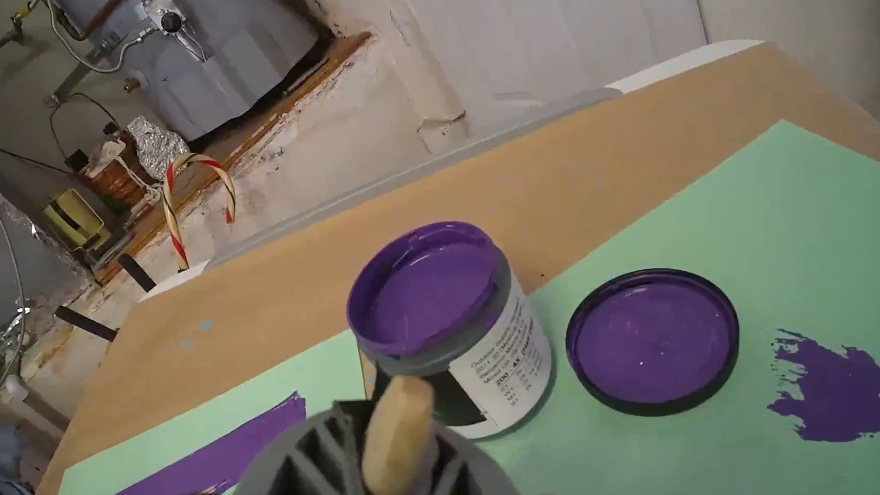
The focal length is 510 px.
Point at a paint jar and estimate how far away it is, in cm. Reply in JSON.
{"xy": [437, 307], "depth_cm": 21.4}
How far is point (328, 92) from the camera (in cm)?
156.2
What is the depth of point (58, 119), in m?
1.783
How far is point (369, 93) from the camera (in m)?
1.642
